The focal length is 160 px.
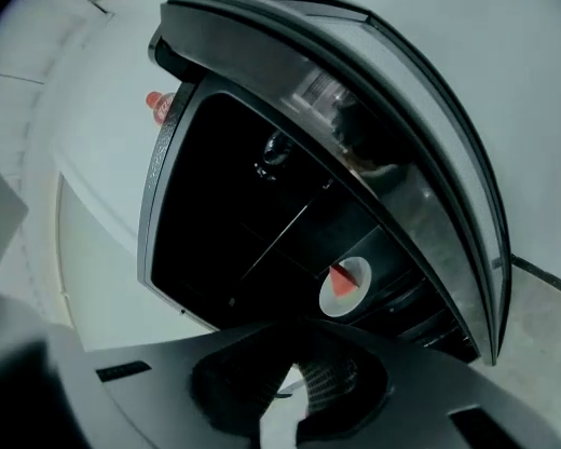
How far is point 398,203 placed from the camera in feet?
0.29

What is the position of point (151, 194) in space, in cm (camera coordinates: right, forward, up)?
(-15.7, 17.4, 3.8)

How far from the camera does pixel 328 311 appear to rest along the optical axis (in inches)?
13.02

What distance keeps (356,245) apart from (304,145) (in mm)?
439

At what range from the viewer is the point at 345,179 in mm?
122

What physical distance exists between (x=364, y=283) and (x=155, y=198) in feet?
1.25

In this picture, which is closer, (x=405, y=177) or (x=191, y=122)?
(x=405, y=177)

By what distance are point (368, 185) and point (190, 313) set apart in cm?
35.6

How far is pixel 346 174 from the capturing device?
118 millimetres

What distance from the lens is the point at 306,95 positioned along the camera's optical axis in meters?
0.07

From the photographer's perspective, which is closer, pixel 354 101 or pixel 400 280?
pixel 354 101

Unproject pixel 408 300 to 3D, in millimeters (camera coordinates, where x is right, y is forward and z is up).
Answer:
(550, 536, -326)

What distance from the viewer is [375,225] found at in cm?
43.7

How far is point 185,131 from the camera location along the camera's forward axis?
0.14 m

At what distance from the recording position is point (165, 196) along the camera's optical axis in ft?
0.57

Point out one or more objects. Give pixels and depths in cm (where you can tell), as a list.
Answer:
- plate (346, 300): 30.8 cm
- glass door (429, 178)

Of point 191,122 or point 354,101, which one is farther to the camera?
point 191,122

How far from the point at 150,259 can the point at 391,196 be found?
323 mm
